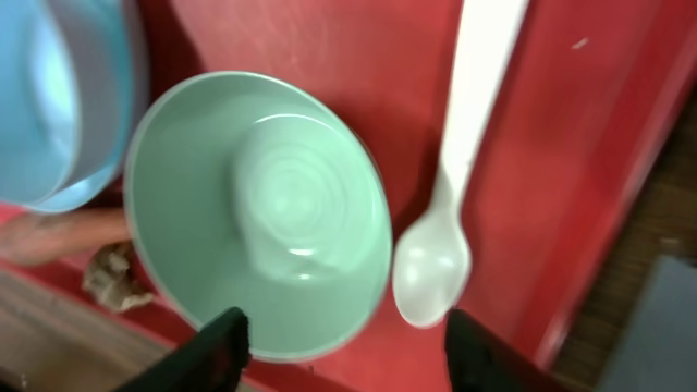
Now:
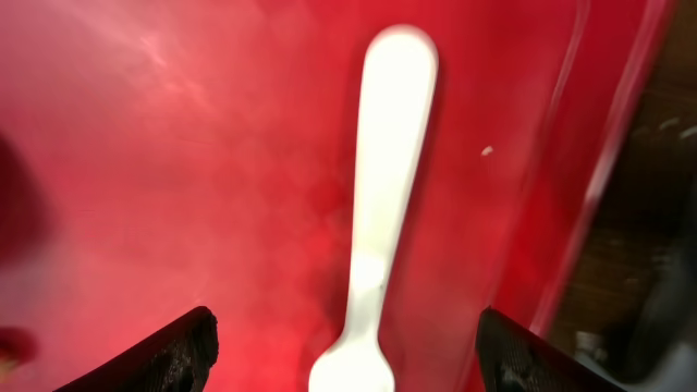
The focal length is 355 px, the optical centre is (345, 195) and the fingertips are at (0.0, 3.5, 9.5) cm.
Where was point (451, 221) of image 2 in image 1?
[538, 110]
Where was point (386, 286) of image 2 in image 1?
[472, 164]
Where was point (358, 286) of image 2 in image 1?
[447, 160]
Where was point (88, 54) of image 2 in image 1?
out of view
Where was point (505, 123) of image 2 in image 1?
[606, 14]
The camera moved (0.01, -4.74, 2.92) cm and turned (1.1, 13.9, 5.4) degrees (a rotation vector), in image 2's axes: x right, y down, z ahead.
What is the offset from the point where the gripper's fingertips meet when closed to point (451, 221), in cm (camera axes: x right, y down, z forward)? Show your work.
Match in image 1: (538, 110)
Lens distortion: small
With the camera's turn undone = (538, 110) rotated by (-1.1, -13.9, -5.4) degrees = (430, 112)
Parallax in y = 112 - 221 = -109 px
Pixels from centre = 112 - 195 = -83 px
Depth = (focal length × move down - pixels from centre × move ahead) / parallax = (355 × (-4.74) - (-83) × 2.92) / (-109) = (-1682.7 - (-242.36)) / (-109) = -1440.34 / (-109) = 13.2 cm
Right of the camera = (x - centre x) × depth / focal length = (451 - 345) × 13.2 / 355 = 3.9 cm
Down from the camera = (y - centre y) × depth / focal length = (221 - 195) × 13.2 / 355 = 1.0 cm
Offset = (right, down, depth) - fingertips = (3.9, 1.0, 13.2) - (0.0, 3.5, 9.5) = (3.9, -2.5, 3.7) cm
If I closed now, would that point be between the fingertips? no
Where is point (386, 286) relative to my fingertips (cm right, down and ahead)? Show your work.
Match in image 1: (472, 164)
Lens distortion: small
With the camera's turn undone = (472, 164) rotated by (-1.1, -13.9, -5.4) degrees = (378, 165)
Parallax in y = 165 - 286 = -121 px
Pixels from centre = 165 - 195 = -30 px
Depth = (focal length × move down - pixels from centre × move ahead) / parallax = (355 × (-4.74) - (-30) × 2.92) / (-121) = (-1682.7 - (-87.6)) / (-121) = -1595.1 / (-121) = 13.2 cm
Right of the camera = (x - centre x) × depth / focal length = (386 - 345) × 13.2 / 355 = 1.5 cm
Down from the camera = (y - centre y) × depth / focal length = (286 - 195) × 13.2 / 355 = 3.4 cm
Offset = (right, down, depth) - fingertips = (1.5, 3.4, 13.2) - (0.0, 3.5, 9.5) = (1.5, -0.1, 3.7) cm
If I closed now, would that point be between the fingertips? no
